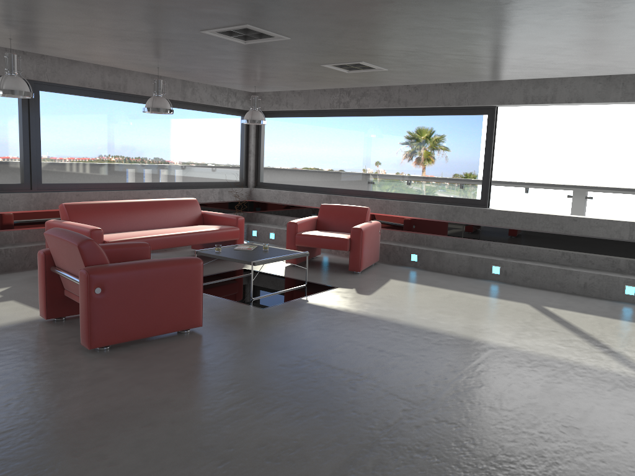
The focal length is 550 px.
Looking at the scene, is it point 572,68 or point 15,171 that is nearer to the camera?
point 572,68

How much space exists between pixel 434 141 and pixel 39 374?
6624 millimetres

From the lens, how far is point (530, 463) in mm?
2974

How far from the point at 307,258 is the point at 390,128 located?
3.34 m

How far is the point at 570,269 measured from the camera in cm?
719

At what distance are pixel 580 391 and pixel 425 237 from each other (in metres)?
4.89

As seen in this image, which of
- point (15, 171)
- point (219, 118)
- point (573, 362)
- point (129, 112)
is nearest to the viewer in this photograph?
point (573, 362)

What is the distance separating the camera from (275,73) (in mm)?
7009

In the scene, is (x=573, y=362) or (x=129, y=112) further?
(x=129, y=112)

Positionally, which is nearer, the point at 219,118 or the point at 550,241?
the point at 550,241

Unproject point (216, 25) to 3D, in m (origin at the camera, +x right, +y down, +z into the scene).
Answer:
(-0.83, -1.76, 4.55)

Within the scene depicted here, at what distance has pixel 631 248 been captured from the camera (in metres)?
7.04

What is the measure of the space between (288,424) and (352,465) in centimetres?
55

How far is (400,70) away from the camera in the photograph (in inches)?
251

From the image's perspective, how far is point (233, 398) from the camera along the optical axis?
3.61 m

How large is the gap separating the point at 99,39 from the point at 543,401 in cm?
502

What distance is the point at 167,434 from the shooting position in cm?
311

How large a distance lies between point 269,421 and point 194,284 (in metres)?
1.84

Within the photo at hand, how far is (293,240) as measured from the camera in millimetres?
8031

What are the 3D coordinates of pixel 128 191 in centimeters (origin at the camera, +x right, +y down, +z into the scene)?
(-297, -73, 861)

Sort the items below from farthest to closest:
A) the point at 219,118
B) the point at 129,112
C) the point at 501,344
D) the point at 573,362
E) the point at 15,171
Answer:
the point at 219,118, the point at 129,112, the point at 15,171, the point at 501,344, the point at 573,362

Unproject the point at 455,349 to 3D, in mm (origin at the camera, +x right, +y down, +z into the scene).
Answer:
(1197, 966, 4770)

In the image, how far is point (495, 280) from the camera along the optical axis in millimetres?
7730
